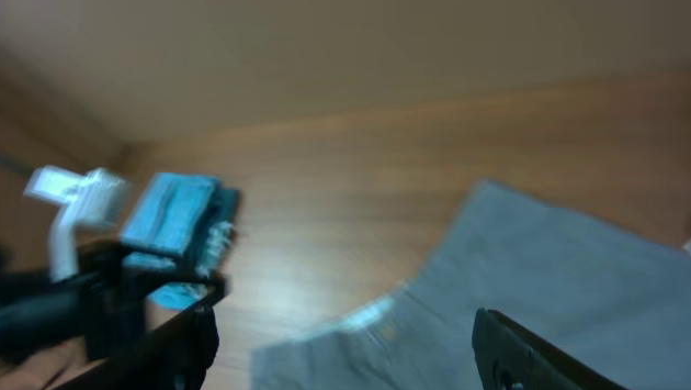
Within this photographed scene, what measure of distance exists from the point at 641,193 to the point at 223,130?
2.468 feet

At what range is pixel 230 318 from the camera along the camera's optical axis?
536 millimetres

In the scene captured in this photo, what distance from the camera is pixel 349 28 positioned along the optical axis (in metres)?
0.513

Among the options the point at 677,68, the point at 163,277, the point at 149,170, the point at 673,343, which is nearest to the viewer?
the point at 163,277

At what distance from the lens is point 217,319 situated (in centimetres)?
54.4

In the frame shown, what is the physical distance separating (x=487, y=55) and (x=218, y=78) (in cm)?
46.6

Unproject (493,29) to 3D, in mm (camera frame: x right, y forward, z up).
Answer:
(198, 475, 223)

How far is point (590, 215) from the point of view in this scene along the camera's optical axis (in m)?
0.420

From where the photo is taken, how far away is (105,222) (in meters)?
0.258

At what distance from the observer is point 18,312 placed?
224 mm

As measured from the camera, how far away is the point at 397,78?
58.0cm

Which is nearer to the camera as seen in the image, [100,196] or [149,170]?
[100,196]

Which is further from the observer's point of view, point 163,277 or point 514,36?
point 514,36

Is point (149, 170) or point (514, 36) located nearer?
point (514, 36)

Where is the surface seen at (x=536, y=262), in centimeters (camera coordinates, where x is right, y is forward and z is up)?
(22.4, 41.6, -7.8)

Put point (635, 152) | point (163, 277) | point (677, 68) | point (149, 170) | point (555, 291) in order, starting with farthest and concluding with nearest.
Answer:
point (149, 170) > point (677, 68) > point (635, 152) > point (555, 291) > point (163, 277)

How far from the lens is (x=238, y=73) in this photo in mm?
638

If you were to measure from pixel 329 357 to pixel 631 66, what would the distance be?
0.564m

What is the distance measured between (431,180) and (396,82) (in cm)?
18.1

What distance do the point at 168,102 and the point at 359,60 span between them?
44.5 centimetres

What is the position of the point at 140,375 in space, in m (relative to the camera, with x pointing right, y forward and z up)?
(-0.036, 0.062, -0.032)

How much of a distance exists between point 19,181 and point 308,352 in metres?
0.765

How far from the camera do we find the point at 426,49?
523 mm
